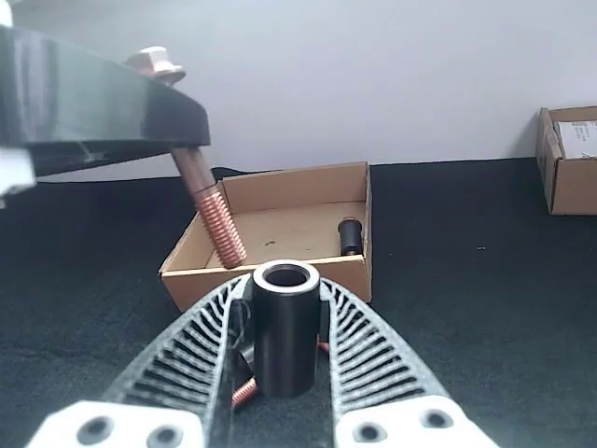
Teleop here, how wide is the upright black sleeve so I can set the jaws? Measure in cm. 1.9
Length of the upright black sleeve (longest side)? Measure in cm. 4.1
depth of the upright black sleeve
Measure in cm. 12.1
